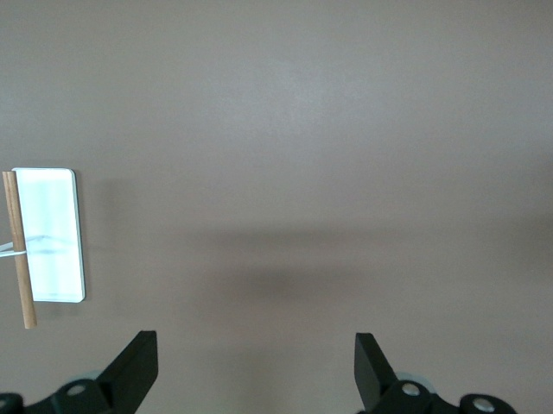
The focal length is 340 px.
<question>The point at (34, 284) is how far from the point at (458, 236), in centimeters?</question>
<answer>The distance is about 75.0 centimeters.</answer>
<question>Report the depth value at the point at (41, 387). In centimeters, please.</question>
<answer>It's 65.1 centimeters away.</answer>
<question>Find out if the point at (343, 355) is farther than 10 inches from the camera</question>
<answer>yes</answer>
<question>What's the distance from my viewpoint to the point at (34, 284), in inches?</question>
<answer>Approximately 23.8 inches.</answer>
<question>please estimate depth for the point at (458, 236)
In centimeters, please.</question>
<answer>About 55.5 centimeters from the camera.</answer>
